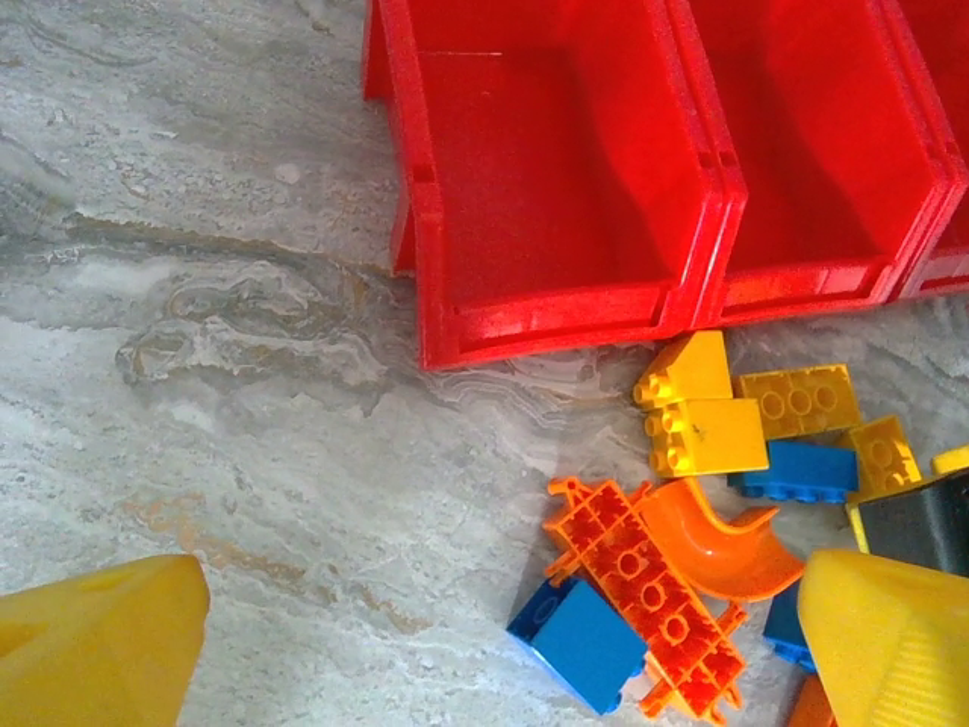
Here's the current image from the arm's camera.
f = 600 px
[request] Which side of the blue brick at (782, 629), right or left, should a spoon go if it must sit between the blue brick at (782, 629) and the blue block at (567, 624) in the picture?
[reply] left
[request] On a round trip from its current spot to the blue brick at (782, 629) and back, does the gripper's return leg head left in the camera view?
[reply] yes
